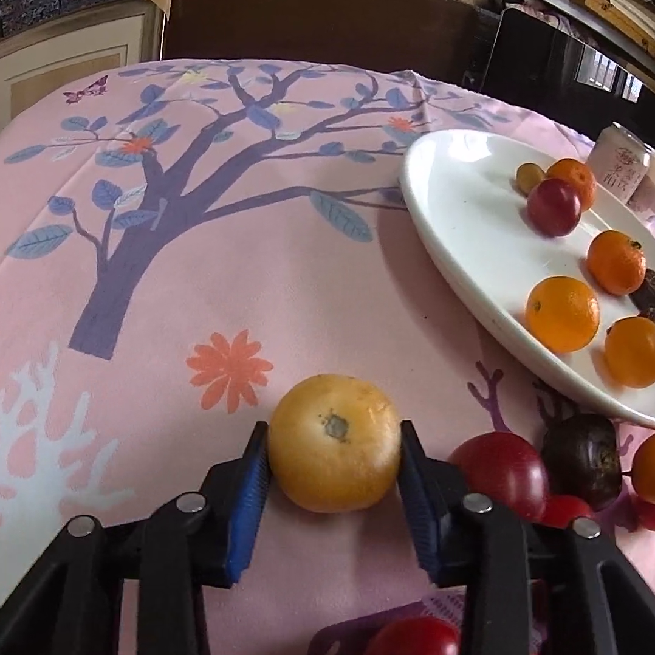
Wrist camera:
| the round yellow-orange fruit est. width (metres) | 0.04 |
